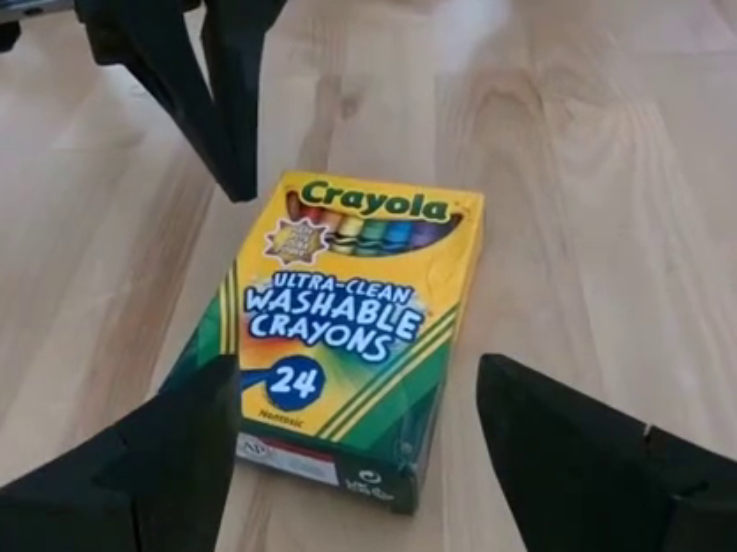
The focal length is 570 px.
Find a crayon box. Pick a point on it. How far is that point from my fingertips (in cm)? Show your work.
Where the fingertips would meet: pixel (359, 375), depth ≈ 10.9 cm
Crayon box: pixel (332, 311), depth ≈ 16.7 cm
Forward = object depth − fingertip depth = 16.7 − 10.9 = 5.8 cm
Right of the fingertips ≈ -0.2 cm
Down from the fingertips ≈ -0.9 cm
Straight-line distance = √(forward² + right² + down²) = √(5.8² + (-0.2)² + (-0.9)²) = 5.9 cm
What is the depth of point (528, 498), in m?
0.086
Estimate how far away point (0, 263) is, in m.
0.235
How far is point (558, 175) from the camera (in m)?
0.225
